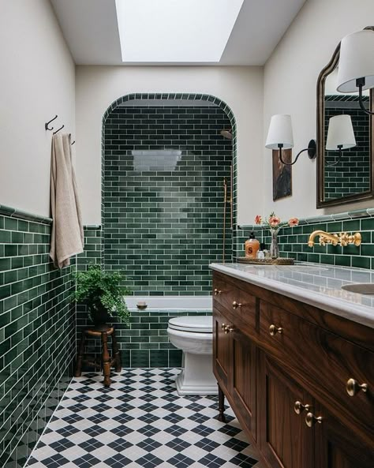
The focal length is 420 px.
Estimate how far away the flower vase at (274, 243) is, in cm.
258.4
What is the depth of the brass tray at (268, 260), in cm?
244.9
